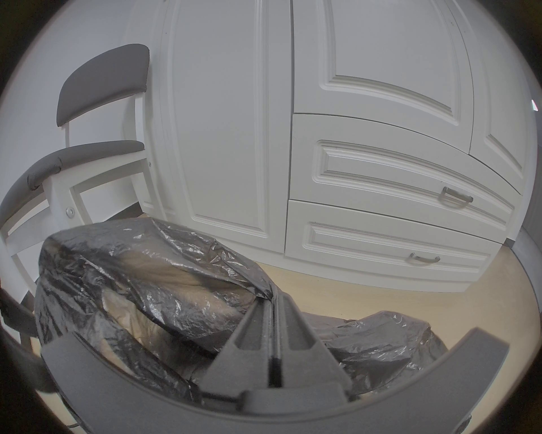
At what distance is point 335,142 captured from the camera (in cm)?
24.4

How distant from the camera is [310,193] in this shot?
312 millimetres

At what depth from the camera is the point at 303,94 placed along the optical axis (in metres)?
0.217

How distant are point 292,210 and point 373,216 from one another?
18.6cm

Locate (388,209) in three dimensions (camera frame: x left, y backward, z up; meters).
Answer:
(-0.253, -0.264, 0.017)

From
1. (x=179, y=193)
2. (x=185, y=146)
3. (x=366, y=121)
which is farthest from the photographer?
(x=179, y=193)

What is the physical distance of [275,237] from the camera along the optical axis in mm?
409

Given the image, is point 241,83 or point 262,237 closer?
point 241,83

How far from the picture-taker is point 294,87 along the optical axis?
8.48 inches

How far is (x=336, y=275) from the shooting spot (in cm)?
41.9

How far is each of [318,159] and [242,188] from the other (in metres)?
0.198

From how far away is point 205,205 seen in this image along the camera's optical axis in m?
0.445

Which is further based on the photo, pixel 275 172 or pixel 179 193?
pixel 179 193

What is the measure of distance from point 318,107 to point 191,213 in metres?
0.497

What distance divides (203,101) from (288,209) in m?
0.342

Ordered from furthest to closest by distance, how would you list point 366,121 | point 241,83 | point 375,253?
point 375,253 > point 241,83 > point 366,121

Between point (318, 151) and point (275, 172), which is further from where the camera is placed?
point (275, 172)

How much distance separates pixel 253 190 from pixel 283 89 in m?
0.233

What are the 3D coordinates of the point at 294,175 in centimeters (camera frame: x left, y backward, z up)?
(-5.2, -30.4, 8.9)

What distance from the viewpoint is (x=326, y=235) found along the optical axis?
13.73 inches

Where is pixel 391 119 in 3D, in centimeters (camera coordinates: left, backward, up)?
(-21.7, -18.4, 17.6)

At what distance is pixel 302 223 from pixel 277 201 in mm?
83

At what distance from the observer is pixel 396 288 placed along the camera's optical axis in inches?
14.43
